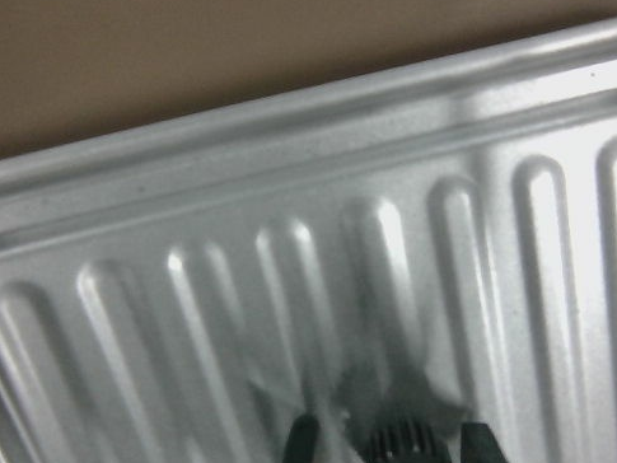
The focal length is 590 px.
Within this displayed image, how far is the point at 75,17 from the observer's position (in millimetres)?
125

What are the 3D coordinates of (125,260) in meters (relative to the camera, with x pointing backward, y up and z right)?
(-0.137, -0.007, -0.041)

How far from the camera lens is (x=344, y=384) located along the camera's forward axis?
0.149m

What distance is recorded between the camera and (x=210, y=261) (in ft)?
0.453

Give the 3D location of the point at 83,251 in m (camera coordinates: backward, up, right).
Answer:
(-0.136, -0.004, -0.050)

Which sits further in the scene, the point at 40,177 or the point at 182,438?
the point at 182,438

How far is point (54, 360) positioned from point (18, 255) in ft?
0.088

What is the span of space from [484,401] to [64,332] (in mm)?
106

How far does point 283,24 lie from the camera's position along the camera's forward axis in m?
0.128

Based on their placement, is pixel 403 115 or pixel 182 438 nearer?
pixel 403 115

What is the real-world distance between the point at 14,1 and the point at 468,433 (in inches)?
5.56

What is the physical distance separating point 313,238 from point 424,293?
31mm

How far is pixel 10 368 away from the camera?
0.143 meters

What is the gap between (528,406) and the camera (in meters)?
0.153

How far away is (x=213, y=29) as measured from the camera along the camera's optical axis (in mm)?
127

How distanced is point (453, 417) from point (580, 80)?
0.089m

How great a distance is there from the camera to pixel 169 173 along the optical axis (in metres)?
0.132

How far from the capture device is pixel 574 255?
142mm

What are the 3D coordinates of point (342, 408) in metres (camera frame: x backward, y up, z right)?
(-0.151, -0.046, 0.009)

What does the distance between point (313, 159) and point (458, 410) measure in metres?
0.076

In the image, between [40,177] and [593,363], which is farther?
[593,363]
